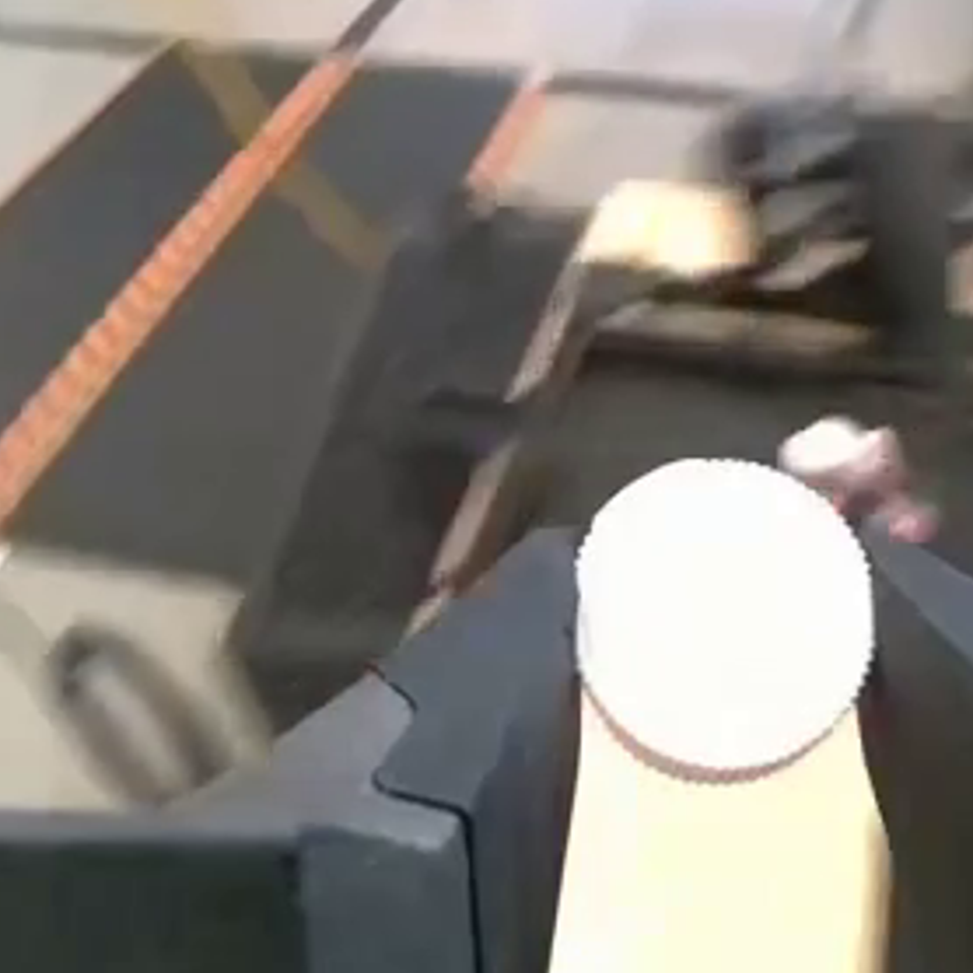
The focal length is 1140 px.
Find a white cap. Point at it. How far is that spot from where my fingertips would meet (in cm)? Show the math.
Where the fingertips would meet: pixel (723, 598), depth: about 11.0 cm
White cap: pixel (722, 621), depth: about 9.2 cm
Forward = object depth - fingertip depth = 9.2 - 11.0 = -1.8 cm
Right of the fingertips: about -0.2 cm
Down from the fingertips: about -0.1 cm
Total distance = sqrt(forward^2 + right^2 + down^2) = sqrt((-1.8)^2 + (-0.2)^2 + (-0.1)^2) = 1.8 cm
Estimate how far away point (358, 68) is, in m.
2.731
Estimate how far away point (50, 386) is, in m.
1.971
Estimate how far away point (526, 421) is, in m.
0.645
